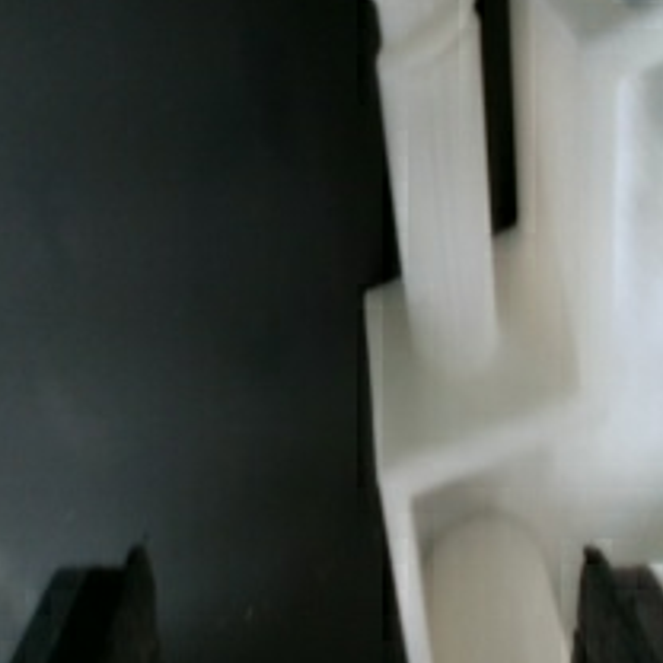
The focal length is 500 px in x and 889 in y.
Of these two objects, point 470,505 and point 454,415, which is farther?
point 470,505

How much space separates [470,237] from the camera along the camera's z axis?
8.1 cm

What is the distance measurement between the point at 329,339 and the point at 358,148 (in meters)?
0.025

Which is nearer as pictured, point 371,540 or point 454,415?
point 454,415

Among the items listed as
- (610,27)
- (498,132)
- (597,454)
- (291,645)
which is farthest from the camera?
(291,645)

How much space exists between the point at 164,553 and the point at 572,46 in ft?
0.358

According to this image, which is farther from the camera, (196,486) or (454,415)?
(196,486)

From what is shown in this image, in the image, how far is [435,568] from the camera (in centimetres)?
12.2

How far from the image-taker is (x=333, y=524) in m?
0.125

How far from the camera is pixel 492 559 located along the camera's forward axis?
117 millimetres

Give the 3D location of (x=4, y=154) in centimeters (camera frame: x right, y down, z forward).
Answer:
(-6.1, -1.9, 9.4)

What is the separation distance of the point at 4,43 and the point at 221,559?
79mm

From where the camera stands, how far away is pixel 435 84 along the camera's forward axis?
0.073 meters

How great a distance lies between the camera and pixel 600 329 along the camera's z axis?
0.107 meters

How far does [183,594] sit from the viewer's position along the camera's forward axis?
0.132 meters

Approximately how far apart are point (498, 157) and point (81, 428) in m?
0.096

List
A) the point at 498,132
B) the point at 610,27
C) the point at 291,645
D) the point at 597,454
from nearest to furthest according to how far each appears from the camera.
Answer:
the point at 610,27
the point at 498,132
the point at 597,454
the point at 291,645

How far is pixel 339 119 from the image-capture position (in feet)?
0.305

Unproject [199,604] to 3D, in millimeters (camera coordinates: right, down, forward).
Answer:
(-35, 40, 134)

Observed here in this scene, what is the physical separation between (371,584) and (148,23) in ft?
0.300

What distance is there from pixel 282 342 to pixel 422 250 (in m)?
0.038

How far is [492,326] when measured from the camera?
0.286ft

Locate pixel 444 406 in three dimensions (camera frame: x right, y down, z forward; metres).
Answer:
(0.019, 0.007, 0.085)
